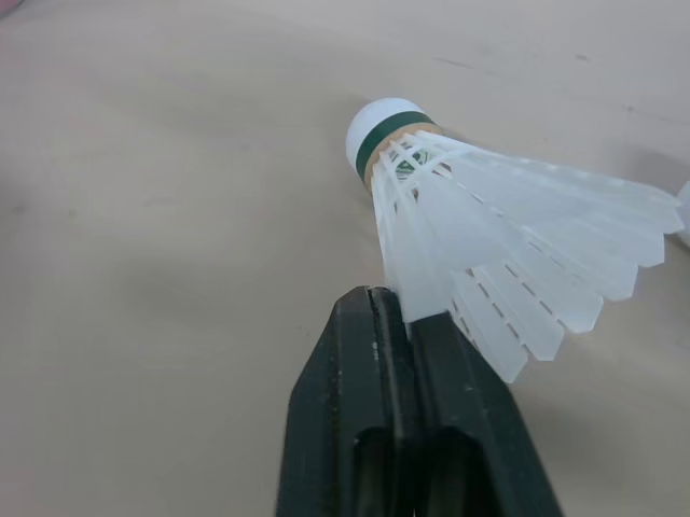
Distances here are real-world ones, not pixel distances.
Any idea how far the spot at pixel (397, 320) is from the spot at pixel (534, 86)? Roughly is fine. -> 13 centimeters
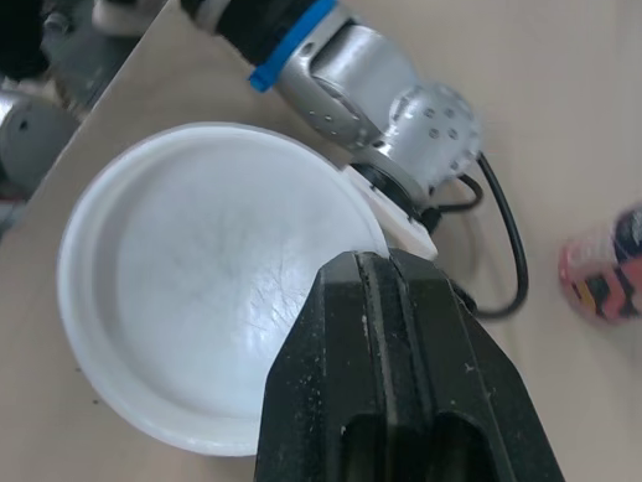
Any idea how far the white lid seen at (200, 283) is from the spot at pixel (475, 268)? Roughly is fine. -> 24 centimeters
